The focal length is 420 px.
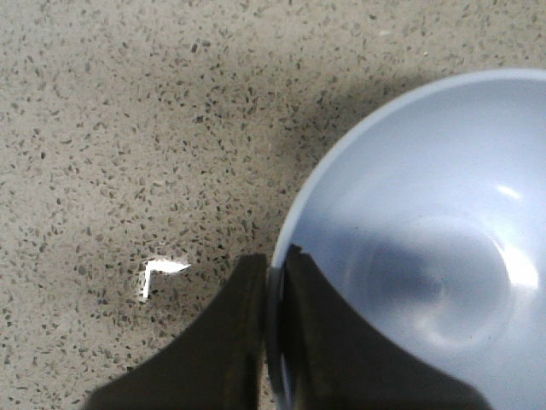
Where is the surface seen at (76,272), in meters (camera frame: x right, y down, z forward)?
(-0.077, 0.033, 0.164)

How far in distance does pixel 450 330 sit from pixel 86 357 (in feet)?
0.462

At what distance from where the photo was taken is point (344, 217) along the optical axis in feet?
0.493

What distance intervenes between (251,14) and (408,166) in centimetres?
8.7

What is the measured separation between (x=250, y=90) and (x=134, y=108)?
0.047 meters

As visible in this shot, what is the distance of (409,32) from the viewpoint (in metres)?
0.169

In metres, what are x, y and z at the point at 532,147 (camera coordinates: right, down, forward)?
(0.087, -0.013, 0.142)

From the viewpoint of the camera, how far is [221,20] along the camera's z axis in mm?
169

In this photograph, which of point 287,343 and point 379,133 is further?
point 379,133

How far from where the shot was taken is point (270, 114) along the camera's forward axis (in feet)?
0.549

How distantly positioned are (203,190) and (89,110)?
55 millimetres

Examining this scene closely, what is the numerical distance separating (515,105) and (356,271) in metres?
0.078

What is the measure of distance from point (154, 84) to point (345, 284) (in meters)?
0.108

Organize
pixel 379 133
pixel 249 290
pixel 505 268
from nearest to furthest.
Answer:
pixel 249 290, pixel 379 133, pixel 505 268

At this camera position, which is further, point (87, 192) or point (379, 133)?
point (87, 192)

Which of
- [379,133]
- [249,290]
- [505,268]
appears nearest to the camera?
[249,290]

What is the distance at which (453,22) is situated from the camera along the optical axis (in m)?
0.169

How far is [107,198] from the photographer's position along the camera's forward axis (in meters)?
0.166

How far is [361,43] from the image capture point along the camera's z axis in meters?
0.169

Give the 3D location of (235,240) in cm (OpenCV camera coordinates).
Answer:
(-1.5, 2.1, 16.5)

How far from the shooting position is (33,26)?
0.555 ft

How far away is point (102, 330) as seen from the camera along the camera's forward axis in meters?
0.163
